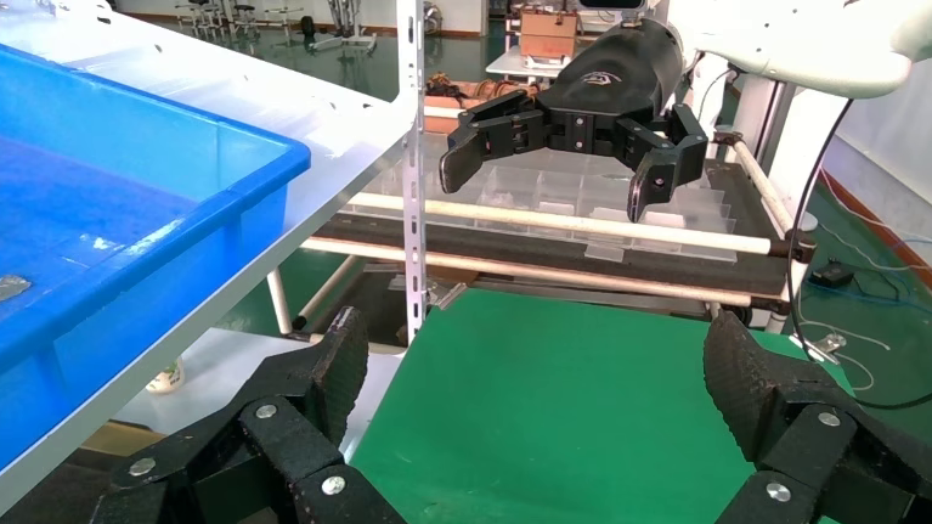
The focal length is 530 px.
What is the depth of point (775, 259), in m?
0.979
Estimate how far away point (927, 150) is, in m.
2.501
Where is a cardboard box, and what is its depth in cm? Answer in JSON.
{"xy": [546, 29], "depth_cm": 290.5}
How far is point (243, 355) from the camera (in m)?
0.862
